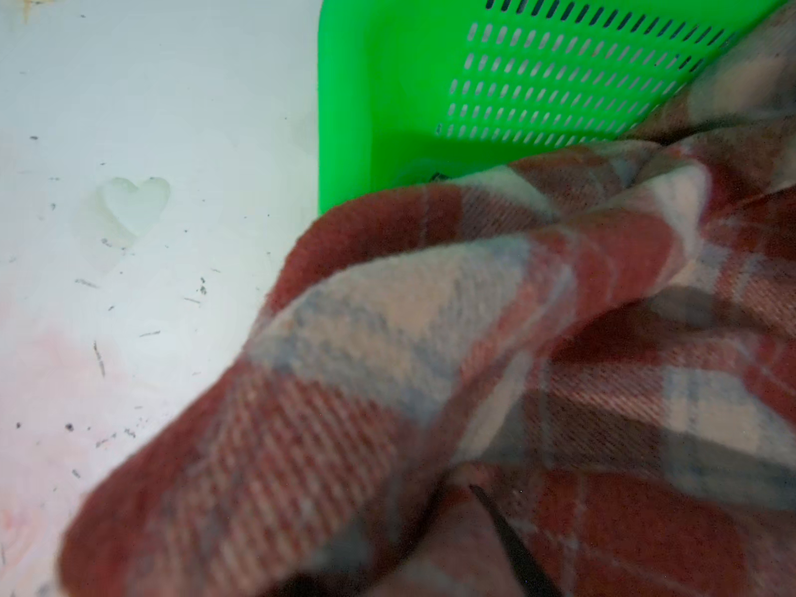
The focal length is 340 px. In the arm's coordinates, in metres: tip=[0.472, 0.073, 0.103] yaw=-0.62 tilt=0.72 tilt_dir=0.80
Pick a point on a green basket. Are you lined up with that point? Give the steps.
Green basket: at (461, 85)
Where the gripper would land if lowered straight down: (348, 454)
Gap right in the image ≈ 0.051 m
Gap up in the image ≈ 0.171 m
Image right, in the arm's axes = (cos(yaw), sin(yaw)) = (cos(-0.62), sin(-0.62)) = (0.814, -0.581)
Image up, in the arm's axes = (-sin(yaw), cos(yaw)) = (0.581, 0.814)
Move = gap right × image right + gap up × image up = 0.051 × (0.814, -0.581) + 0.171 × (0.581, 0.814) = (0.141, 0.110) m
New position = tip + move = (0.472, 0.073) + (0.141, 0.110) = (0.613, 0.183) m
Length of the move = √(0.141² + 0.110²) = 0.179 m
Lined up (within 0.02 m)? 0.179 ≥ 0.02, so no
